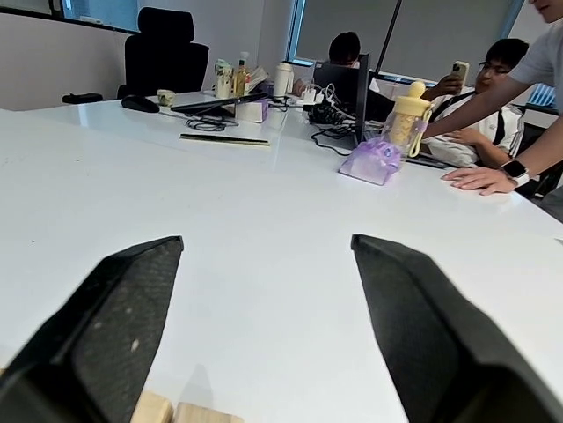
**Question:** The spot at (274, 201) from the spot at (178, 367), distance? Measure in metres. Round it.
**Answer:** About 0.27 metres

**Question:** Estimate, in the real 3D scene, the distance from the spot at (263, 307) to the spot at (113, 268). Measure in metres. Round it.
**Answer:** About 0.17 metres

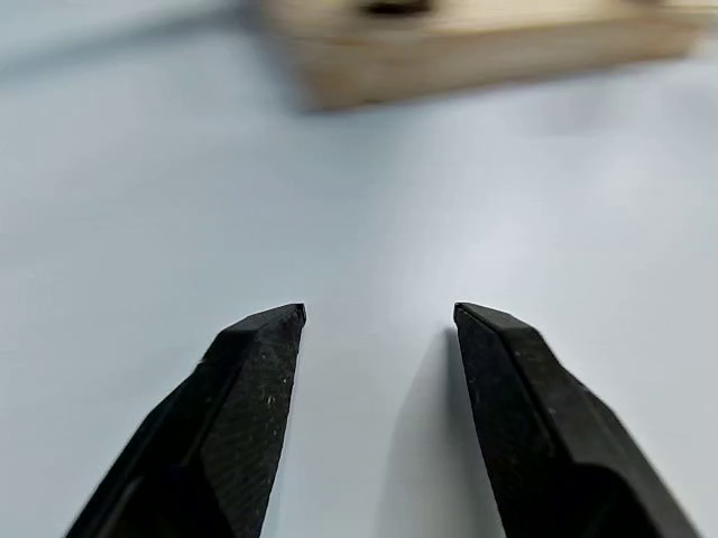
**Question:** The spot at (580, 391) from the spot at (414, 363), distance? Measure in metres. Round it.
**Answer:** About 0.05 metres

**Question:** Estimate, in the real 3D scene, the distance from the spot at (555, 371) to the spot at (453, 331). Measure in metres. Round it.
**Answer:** About 0.04 metres

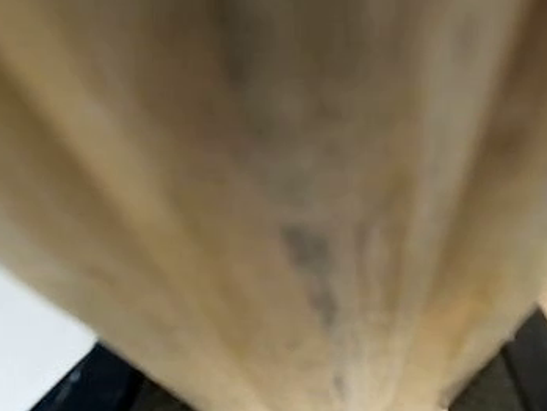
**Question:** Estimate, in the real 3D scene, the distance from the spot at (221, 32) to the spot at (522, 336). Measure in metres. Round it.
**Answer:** About 0.06 metres

